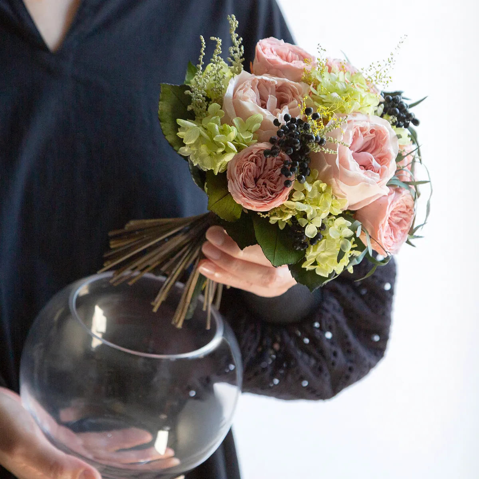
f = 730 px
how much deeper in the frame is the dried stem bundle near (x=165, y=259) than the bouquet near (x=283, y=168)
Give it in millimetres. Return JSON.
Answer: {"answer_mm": 154}
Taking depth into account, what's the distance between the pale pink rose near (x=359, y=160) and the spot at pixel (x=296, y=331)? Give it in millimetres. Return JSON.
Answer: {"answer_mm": 272}
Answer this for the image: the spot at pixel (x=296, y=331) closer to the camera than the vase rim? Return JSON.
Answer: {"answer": false}
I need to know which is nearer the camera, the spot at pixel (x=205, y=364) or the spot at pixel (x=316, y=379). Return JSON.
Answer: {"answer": "spot at pixel (x=205, y=364)"}
